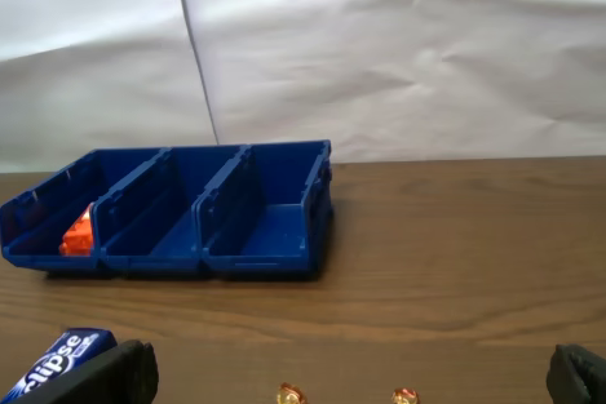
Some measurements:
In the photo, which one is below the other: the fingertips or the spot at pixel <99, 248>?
The fingertips
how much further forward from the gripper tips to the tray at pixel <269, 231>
Roughly 32.9 centimetres
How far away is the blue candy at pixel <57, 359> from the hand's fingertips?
Roughly 29.8 centimetres
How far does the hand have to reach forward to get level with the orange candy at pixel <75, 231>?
Roughly 28.3 centimetres
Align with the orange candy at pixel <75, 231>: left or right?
Left
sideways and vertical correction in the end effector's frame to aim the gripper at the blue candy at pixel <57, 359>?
21.4 centimetres to the left, then 15.6 centimetres down
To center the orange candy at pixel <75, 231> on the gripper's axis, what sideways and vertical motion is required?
28.7 centimetres to the left, then 13.9 centimetres down
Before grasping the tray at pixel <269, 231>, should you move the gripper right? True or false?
False
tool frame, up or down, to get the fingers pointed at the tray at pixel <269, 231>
Down
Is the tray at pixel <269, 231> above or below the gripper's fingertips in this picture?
Above
